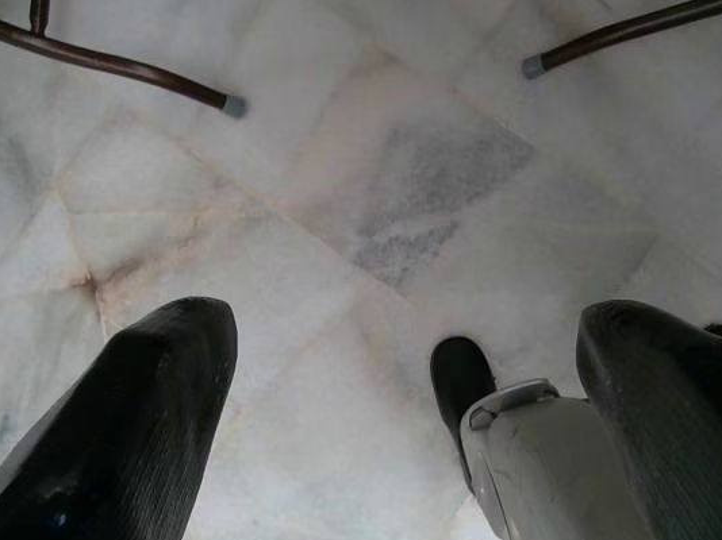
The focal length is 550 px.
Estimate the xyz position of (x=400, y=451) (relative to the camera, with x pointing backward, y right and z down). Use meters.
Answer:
(-0.659, 0.049, 0.221)

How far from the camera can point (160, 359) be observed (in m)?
0.07

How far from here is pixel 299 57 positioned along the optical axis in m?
0.72

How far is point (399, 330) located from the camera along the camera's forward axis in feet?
2.21

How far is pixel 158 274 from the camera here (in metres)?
0.71

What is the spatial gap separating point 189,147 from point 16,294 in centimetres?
30.2

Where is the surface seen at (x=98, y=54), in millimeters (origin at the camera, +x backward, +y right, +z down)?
(-622, -295, -242)

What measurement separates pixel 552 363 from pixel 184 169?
524 millimetres

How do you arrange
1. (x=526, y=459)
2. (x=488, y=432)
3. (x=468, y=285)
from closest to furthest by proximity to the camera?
(x=526, y=459)
(x=488, y=432)
(x=468, y=285)

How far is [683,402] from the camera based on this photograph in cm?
6.9

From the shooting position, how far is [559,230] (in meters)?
0.67

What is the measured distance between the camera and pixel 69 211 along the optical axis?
73.1cm

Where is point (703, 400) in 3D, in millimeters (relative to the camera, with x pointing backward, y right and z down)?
(-66, 42, 16)

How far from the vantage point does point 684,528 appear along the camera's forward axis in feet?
0.23

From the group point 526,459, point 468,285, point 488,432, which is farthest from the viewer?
point 468,285

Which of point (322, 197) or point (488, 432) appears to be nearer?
point (488, 432)

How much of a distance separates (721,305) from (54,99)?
0.89 metres

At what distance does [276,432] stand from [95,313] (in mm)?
284

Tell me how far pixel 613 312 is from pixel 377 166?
618mm

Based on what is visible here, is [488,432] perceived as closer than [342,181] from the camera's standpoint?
Yes

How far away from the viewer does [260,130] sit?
71.2 centimetres

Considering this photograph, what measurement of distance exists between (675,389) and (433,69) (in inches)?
27.05
